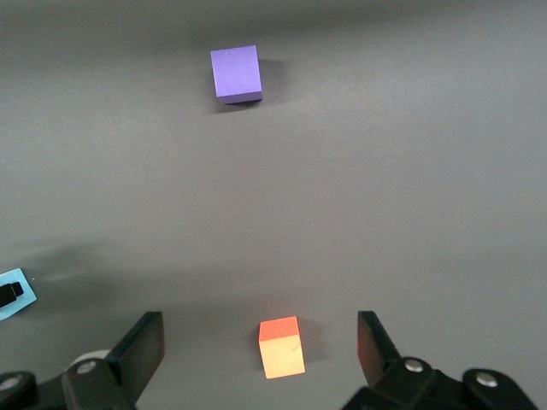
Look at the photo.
what is distance of the orange block at (281, 347) to the camera
A: 98.5 centimetres
B: 138.8 centimetres
C: 69.9 centimetres
D: 49.6 centimetres
Answer:
D: 49.6 centimetres
Give me the range from the camera to the spot at (261, 272).
A: 54.1 centimetres
B: 38.0 centimetres
Answer:
A: 54.1 centimetres
depth of the spot at (362, 168) relative to the spot at (89, 377), how much more
A: 14.5 centimetres
B: 24.6 centimetres
C: 41.6 centimetres
D: 8.6 centimetres
Answer:
C: 41.6 centimetres
Can you measure the orange block at (281, 347) to the spot at (307, 251)?
A: 15.1 centimetres
B: 44.2 centimetres
C: 25.8 centimetres
D: 75.6 centimetres
Answer:
A: 15.1 centimetres
Based on this photo, what's the distance between the spot at (8, 148) and the spot at (362, 168)?
A: 86.1 centimetres
B: 55.5 centimetres
C: 133.6 centimetres
Answer:
B: 55.5 centimetres
What distance is the spot at (315, 132) from the camera at?
A: 51.0 centimetres
B: 79.7 centimetres
Answer:
A: 51.0 centimetres
